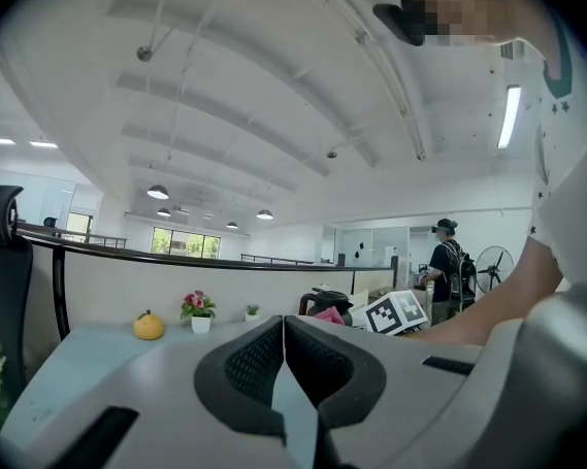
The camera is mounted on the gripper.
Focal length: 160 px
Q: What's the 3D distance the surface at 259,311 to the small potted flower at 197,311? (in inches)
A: 12.4 in
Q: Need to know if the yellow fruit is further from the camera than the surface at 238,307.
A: no
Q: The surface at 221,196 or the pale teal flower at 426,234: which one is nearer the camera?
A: no pale teal flower in view
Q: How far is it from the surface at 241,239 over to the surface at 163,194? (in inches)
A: 130.7 in
